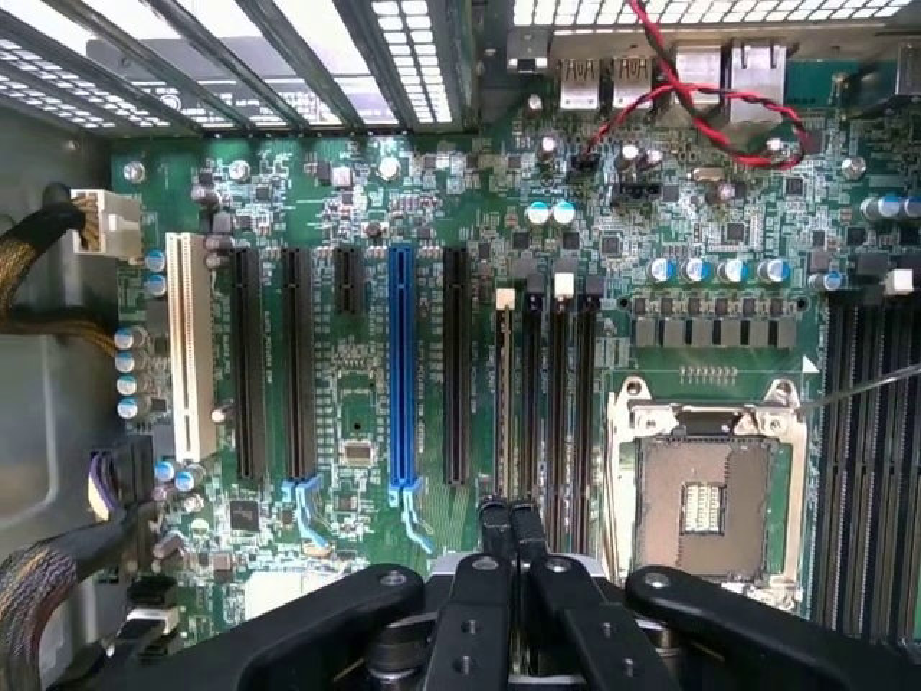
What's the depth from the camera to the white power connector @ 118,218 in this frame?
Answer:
~7.9 inches
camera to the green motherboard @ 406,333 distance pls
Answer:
~8.3 inches
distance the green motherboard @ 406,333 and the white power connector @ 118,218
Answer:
~4.4 inches
